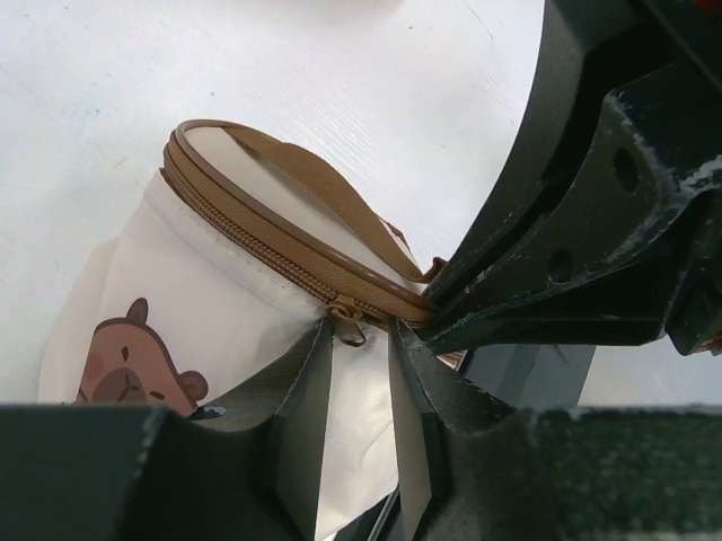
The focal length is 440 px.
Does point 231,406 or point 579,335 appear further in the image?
point 579,335

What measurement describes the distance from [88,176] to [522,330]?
0.894 feet

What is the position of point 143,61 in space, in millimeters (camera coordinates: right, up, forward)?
(-154, 151, 305)

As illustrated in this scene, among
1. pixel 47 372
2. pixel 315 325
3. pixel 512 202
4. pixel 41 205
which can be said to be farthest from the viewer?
pixel 41 205

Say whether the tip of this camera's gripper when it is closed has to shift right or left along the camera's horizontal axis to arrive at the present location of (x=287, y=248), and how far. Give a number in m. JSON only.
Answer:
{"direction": "left", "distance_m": 0.022}

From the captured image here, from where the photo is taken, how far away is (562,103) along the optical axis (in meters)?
0.095

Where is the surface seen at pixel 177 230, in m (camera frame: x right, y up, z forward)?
(-0.063, 0.016, 0.150)

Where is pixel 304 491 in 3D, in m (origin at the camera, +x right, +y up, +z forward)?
(-0.012, -0.042, 0.087)

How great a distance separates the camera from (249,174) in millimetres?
183

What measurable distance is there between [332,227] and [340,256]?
0.063 metres

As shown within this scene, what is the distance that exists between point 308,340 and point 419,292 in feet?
0.276

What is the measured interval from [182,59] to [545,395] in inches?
16.42

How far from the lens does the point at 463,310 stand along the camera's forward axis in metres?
0.143

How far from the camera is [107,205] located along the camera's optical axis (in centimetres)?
27.9

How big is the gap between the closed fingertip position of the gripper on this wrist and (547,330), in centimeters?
6.6

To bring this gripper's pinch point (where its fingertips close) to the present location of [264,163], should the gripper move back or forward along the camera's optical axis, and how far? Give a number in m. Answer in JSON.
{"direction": "forward", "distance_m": 0.055}

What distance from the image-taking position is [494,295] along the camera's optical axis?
0.129 metres

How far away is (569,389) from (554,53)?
0.405 m

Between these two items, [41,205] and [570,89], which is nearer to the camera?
[570,89]

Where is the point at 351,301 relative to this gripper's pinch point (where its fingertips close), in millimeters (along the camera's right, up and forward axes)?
(-2, 10, -9)

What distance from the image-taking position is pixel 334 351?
0.508 feet

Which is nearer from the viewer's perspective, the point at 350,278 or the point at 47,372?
the point at 350,278

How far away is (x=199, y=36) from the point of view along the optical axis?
1.072 ft

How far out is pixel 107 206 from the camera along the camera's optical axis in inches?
10.96

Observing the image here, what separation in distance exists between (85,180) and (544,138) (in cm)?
27.8

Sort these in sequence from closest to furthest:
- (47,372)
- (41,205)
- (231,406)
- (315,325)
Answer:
(231,406)
(315,325)
(47,372)
(41,205)

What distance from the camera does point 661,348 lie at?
515mm
